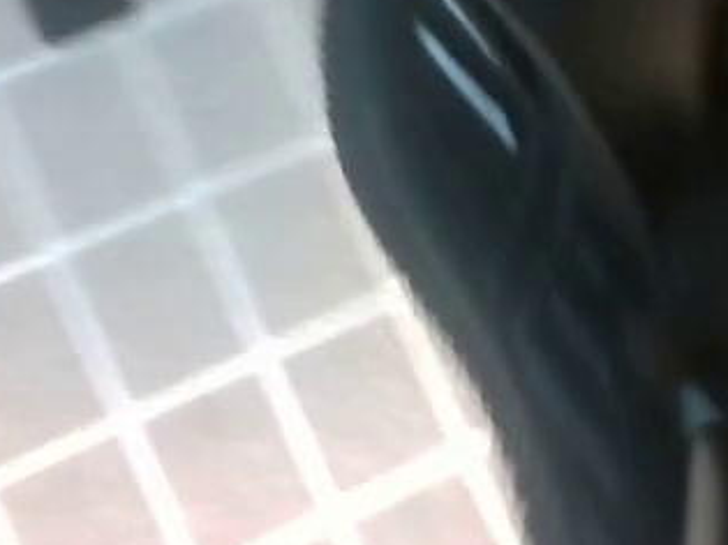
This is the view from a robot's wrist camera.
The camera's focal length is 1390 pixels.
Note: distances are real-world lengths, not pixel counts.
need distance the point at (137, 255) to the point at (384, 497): ~9.2 centimeters
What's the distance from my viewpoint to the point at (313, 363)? ~37.2 centimeters
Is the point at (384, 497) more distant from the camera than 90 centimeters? No
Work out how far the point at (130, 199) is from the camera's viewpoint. ~36.9 centimeters
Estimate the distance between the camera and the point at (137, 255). ~36.8 centimeters
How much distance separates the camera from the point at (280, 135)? ~37.5 centimeters
